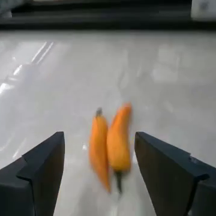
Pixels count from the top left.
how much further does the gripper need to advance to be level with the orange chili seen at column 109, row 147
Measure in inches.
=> About 0.6 in.
